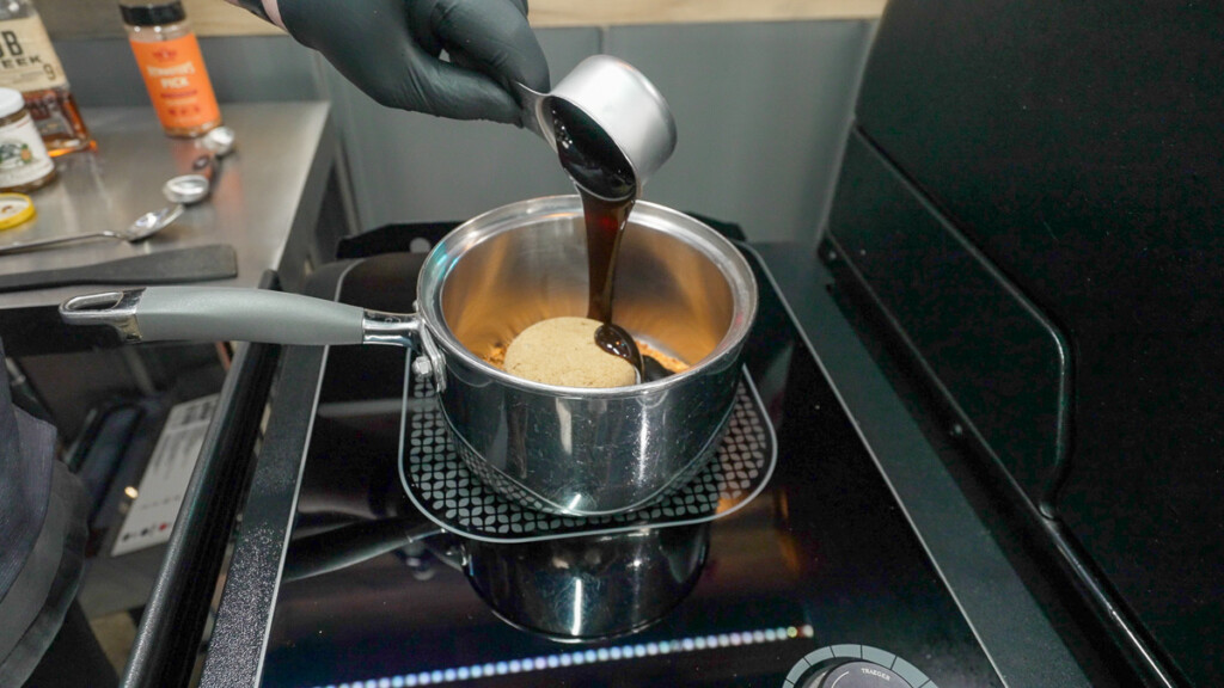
**Could you check which is nearer to the camera, the pot handle located at 251,320 or the metal measuring spoon located at 202,169?**
pot handle

**depth of the perforated metal trivet located at 524,523
Report lengths in inches.**
16.7

**Can I get the width of the stainless steel measuring cup in inches?**
2.1

**How long is the pot handle located at 251,320 please in inches?**
7.0

**Can you estimate how wide the pot handle located at 251,320 actually is in inches?**
0.9

**Longest side of the perforated metal trivet located at 524,523 — how long in inches?**
7.9

